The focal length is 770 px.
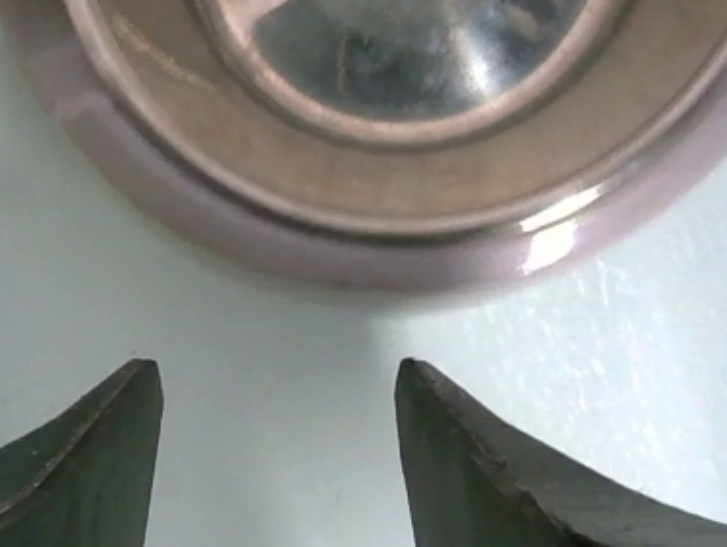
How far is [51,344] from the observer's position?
0.183 metres

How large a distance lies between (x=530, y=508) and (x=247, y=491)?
0.123 meters

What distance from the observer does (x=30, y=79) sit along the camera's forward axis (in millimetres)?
172

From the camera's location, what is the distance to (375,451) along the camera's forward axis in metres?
0.188

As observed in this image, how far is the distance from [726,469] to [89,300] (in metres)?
0.159

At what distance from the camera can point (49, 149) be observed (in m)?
0.175

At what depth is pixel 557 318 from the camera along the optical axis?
0.184 metres

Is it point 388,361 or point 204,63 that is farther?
point 388,361

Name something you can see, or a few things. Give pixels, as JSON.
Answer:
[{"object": "lavender pet bowl", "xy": [236, 218]}]

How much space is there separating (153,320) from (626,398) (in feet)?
0.375

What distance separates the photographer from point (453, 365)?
0.185 m

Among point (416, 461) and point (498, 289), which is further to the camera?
point (498, 289)

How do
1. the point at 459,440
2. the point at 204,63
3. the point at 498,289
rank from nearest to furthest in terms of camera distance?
the point at 459,440 < the point at 204,63 < the point at 498,289

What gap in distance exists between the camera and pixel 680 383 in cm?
18.7

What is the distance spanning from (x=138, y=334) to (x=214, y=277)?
0.024 m

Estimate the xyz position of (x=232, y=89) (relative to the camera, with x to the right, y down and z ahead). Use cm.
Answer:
(-2.7, -3.8, 15.8)

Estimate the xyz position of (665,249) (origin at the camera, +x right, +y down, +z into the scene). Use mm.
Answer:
(68, -5, 181)

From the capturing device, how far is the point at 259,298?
0.597ft
